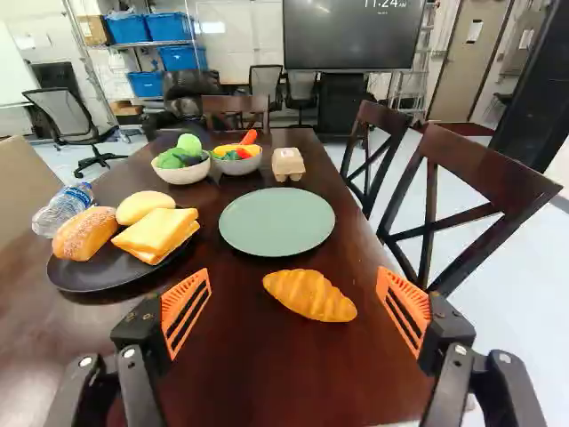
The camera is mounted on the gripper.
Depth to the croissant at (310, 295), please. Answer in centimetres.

~28.6 cm

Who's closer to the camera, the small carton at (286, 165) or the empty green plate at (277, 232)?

the empty green plate

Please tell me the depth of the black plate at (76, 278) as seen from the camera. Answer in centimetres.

~35.2 cm

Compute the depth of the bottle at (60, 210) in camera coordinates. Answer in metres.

~0.436 m

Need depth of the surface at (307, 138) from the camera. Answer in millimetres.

~1008 mm

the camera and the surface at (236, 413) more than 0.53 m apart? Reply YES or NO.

NO

